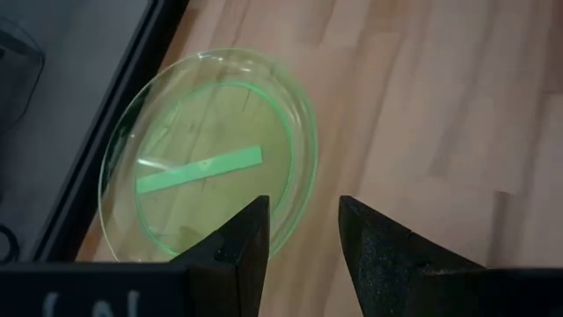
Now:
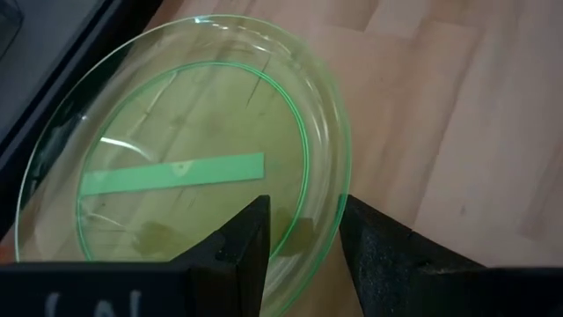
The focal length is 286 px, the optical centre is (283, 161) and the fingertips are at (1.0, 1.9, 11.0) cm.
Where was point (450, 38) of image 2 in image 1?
[379, 47]
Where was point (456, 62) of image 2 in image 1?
[383, 66]
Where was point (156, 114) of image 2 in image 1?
[179, 128]
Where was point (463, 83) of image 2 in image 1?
[388, 82]
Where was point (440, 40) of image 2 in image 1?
[372, 50]
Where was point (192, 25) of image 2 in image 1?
[196, 60]
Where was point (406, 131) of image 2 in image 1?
[352, 123]
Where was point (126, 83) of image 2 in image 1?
[155, 110]
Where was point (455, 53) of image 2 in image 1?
[383, 59]
